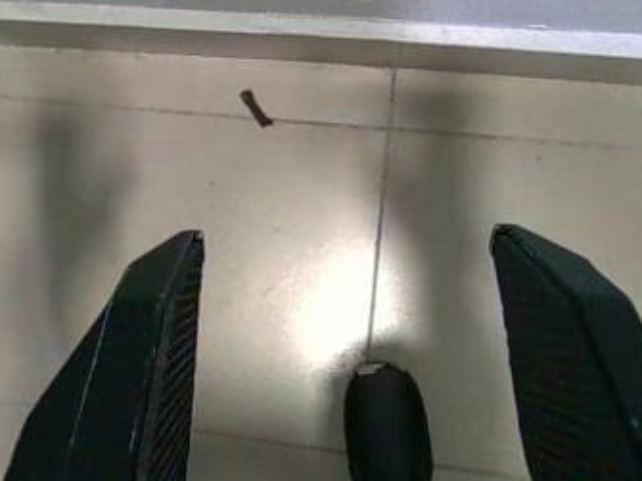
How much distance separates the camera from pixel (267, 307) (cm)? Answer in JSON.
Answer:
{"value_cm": 70.6}
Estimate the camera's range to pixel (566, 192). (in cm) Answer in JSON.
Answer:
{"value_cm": 67.9}
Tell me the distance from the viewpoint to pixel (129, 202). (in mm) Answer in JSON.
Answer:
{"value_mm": 716}
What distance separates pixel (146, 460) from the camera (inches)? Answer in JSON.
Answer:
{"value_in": 3.0}
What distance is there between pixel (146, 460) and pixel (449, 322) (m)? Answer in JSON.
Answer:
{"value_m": 0.631}
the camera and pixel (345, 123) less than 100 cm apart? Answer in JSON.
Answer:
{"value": true}
